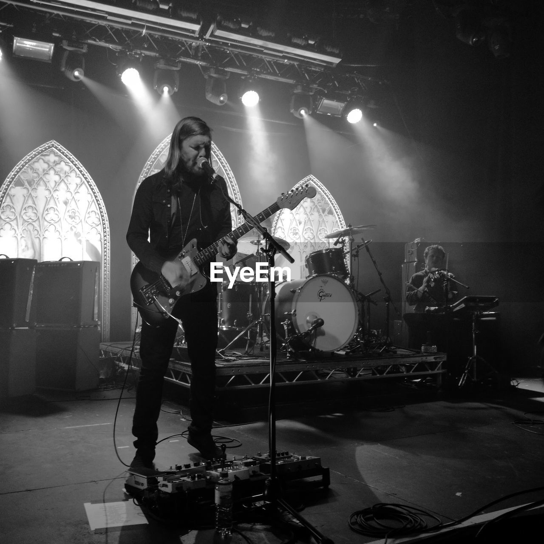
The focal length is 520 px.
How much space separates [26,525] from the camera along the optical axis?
2.10 metres

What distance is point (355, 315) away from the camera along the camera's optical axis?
5.58 m

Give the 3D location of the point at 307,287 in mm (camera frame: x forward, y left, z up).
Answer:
(5469, -370, -157)

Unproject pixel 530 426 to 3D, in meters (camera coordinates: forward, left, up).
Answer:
(4.09, -2.02, -1.21)

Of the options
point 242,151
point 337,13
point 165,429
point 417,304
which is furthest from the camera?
point 242,151

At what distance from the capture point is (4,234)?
25.7 feet

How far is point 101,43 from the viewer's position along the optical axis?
729 centimetres

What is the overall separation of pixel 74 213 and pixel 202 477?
22.7ft

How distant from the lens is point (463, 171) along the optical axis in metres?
8.62

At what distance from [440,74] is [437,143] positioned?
43.7 inches

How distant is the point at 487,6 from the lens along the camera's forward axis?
671 cm

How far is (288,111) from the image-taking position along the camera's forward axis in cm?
977

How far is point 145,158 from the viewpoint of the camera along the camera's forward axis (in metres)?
8.62

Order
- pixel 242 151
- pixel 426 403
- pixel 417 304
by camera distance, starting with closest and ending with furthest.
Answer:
pixel 426 403 → pixel 417 304 → pixel 242 151

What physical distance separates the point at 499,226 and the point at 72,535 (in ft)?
25.3

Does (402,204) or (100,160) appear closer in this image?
(100,160)

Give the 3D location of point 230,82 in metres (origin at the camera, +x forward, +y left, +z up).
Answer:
(9.11, 0.71, 3.29)

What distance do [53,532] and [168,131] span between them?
7612 millimetres

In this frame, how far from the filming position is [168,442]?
3.58 m

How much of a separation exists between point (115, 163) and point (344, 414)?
579cm

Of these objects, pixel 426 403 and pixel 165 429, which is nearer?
pixel 165 429

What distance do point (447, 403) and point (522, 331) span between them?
3.42 meters

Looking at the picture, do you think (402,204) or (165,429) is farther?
(402,204)
